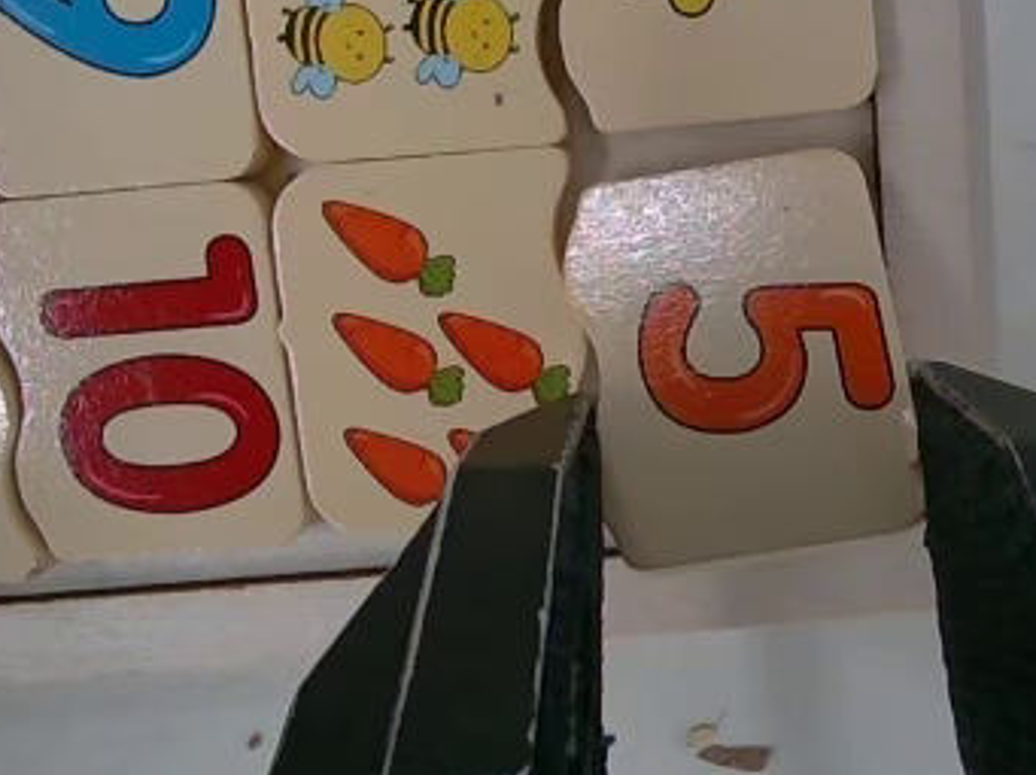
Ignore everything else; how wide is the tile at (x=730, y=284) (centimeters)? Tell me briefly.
The real width of the tile at (x=730, y=284) is roughly 2.6 cm.

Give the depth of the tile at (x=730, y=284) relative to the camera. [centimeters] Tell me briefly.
From the viewpoint of this photo, the tile at (x=730, y=284) is 10.4 cm away.

